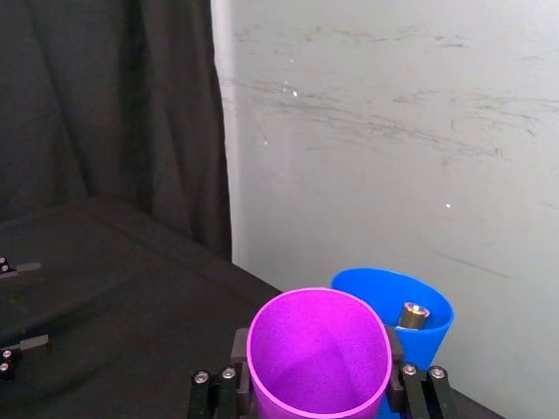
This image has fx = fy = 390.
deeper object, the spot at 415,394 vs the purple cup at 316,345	the purple cup at 316,345
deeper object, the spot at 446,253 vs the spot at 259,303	the spot at 446,253
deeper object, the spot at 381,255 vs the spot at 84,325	the spot at 381,255
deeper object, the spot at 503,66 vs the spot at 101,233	the spot at 101,233
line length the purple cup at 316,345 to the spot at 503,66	50.2 centimeters
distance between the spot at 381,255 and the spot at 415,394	64.0 centimeters
